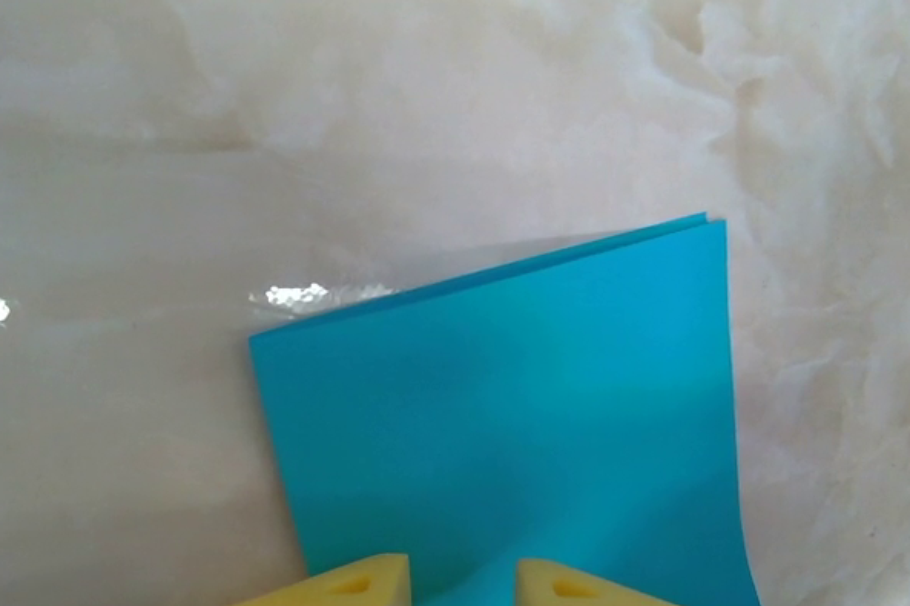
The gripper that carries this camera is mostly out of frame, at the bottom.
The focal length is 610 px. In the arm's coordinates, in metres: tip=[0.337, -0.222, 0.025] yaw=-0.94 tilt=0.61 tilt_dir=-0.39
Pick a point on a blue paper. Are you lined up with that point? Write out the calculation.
Blue paper: pixel (471, 424)
Spot straight below the gripper: (439, 563)
Error right in the image: about 0.006 m
Error up in the image: about 0.023 m
Image right, in the arm's axes = (cos(yaw), sin(yaw)) = (cos(-0.94), sin(-0.94)) = (0.590, -0.808)
Image up, in the arm's axes = (-sin(yaw), cos(yaw)) = (0.808, 0.590)
Move = error right * image right + error up * image up = 0.006 * (0.590, -0.808) + 0.023 * (0.808, 0.590) = (0.022, 0.009) m
Target = tip + move = (0.337, -0.222) + (0.022, 0.009) = (0.359, -0.213) m
Distance to move = sqrt(0.022^2 + 0.009^2) = 0.024 m
Lined up (within 0.02 m)? 0.024 >= 0.02, so no
